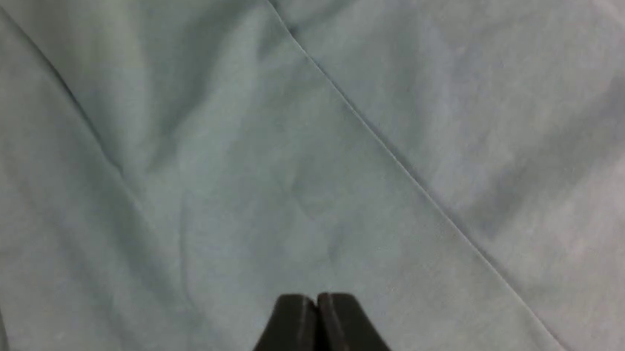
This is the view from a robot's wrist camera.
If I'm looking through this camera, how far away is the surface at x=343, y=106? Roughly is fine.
The estimated depth of the surface at x=343, y=106 from the camera is 299 millimeters.
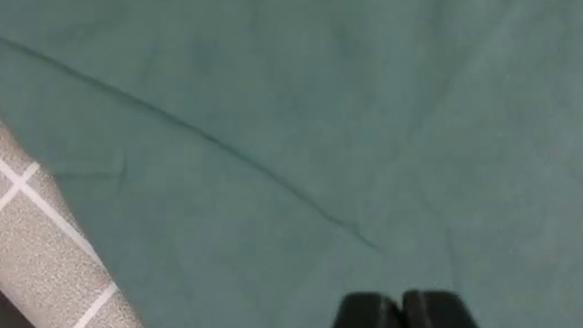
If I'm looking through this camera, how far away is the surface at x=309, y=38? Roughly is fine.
The estimated depth of the surface at x=309, y=38 from the camera is 320 millimeters.
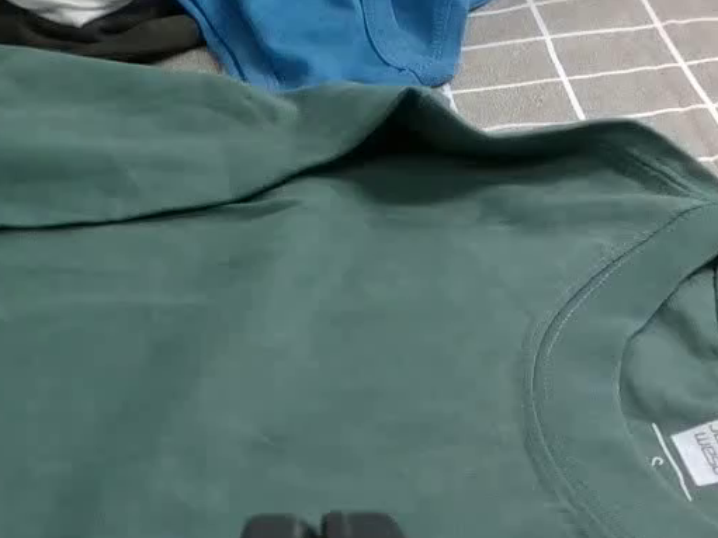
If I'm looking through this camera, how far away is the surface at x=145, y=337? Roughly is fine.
The estimated depth of the surface at x=145, y=337 from the camera is 406 millimeters.
